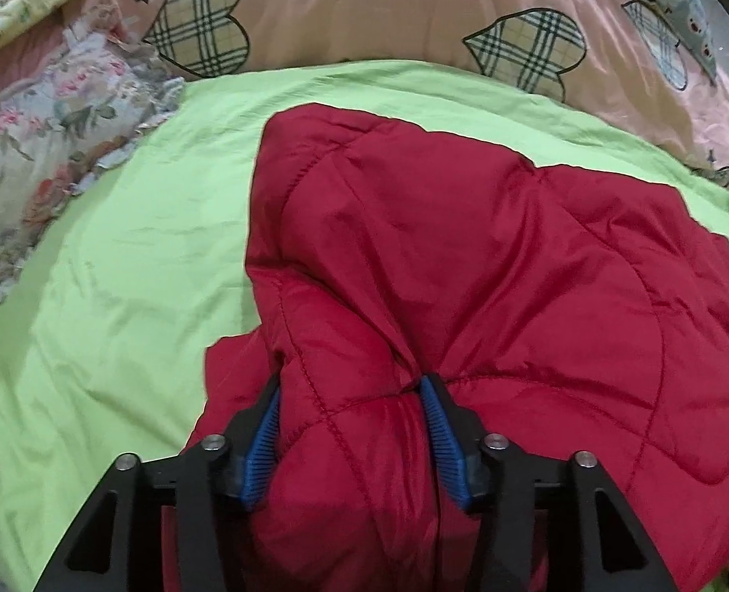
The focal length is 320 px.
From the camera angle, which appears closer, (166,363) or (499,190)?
(499,190)

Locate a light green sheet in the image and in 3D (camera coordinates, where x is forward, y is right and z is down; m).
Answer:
[108, 279], at (0.213, -0.226, -0.015)

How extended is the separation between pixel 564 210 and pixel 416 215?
0.09 meters

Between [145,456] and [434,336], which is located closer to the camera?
[434,336]

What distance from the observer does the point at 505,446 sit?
6.7cm

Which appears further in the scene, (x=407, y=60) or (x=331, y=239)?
(x=407, y=60)

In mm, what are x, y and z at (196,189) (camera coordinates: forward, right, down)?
(272, -167, -107)

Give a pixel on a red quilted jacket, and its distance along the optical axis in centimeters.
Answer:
(478,268), 11.6 centimeters

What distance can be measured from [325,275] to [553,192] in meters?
0.14

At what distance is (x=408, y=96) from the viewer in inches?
13.19

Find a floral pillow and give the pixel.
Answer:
(37, 156)

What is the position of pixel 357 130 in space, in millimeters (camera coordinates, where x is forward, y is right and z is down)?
(144, -3, -84)

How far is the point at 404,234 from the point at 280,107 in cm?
30.3

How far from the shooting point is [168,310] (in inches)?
7.88

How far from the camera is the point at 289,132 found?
5.42 inches

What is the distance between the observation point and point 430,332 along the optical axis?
0.363 ft

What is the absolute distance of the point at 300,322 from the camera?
0.10 meters

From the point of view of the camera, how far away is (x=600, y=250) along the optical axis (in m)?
0.12

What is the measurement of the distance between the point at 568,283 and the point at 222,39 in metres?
0.51

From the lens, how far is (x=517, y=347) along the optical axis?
0.358 ft
